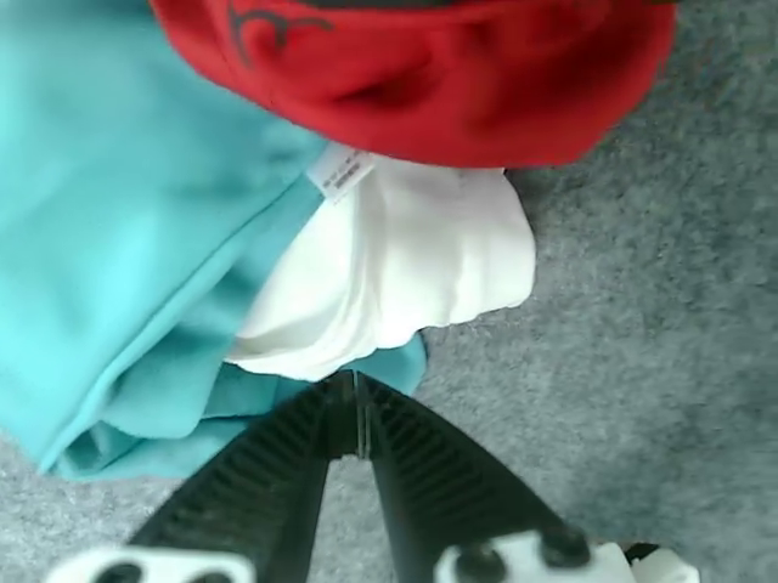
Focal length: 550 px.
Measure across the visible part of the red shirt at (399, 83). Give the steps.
True span ≈ 11.6 cm
Edge pixels: (216, 83), (650, 83)
Span in the image = 650 - 216 = 434 px
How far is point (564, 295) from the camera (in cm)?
20.7
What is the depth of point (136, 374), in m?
0.128
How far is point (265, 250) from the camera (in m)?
0.138
